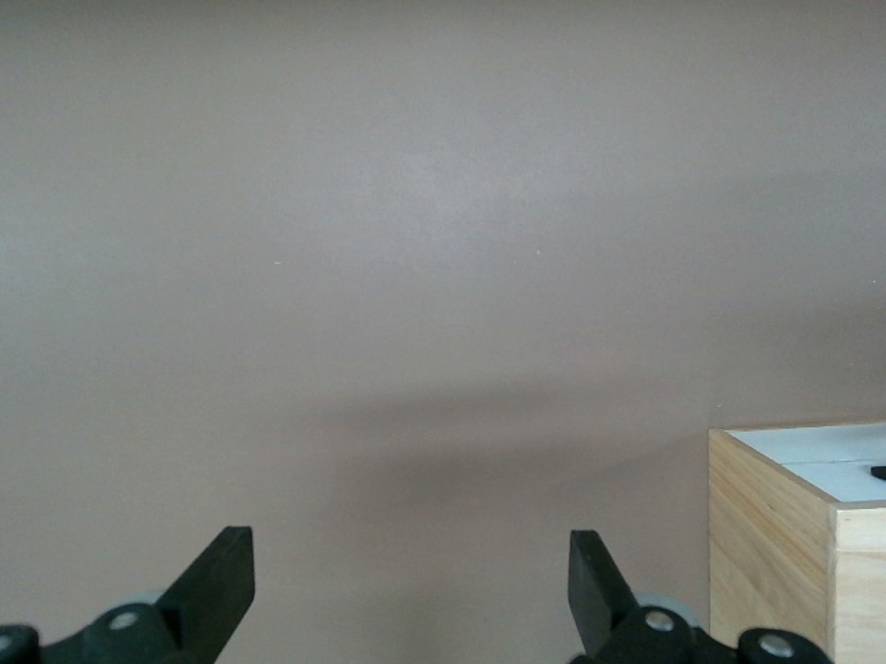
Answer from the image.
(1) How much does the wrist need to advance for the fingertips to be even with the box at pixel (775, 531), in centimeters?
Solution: Approx. 28 cm.
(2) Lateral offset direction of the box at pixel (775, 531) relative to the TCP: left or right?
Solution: From what I can see, right.
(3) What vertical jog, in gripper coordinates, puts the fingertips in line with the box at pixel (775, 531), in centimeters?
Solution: Move 13 cm down.
